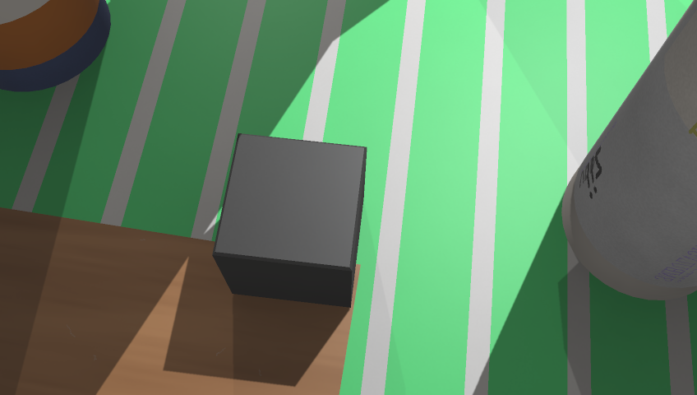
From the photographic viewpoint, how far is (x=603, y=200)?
21.2 cm

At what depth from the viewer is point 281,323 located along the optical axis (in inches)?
9.16

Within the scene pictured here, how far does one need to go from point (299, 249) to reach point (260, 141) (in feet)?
0.12

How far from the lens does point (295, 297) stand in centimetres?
23.1

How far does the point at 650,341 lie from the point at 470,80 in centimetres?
11.7

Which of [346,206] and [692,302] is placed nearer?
[346,206]

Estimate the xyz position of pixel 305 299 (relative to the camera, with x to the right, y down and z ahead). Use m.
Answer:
(-0.015, 0.034, 0.231)

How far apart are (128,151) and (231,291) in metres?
0.07

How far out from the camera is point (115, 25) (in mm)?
284

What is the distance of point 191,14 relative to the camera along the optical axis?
11.30 inches

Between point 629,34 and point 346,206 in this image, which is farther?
point 629,34

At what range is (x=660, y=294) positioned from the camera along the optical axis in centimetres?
23.1

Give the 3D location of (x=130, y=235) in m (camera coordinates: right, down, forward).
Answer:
(-0.078, 0.014, 0.245)

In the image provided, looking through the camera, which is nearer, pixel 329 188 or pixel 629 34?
pixel 329 188

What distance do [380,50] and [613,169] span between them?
11.4 centimetres

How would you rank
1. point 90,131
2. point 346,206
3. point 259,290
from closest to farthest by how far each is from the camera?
point 346,206, point 259,290, point 90,131

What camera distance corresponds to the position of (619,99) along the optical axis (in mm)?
271

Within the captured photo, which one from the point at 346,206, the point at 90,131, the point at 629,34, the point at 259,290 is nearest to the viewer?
the point at 346,206

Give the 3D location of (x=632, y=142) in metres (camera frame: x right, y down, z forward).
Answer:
(0.078, -0.015, 0.189)

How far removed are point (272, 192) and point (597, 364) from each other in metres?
0.12

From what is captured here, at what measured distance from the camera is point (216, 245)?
0.20m

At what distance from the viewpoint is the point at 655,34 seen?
0.28 m

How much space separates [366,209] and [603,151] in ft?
0.28
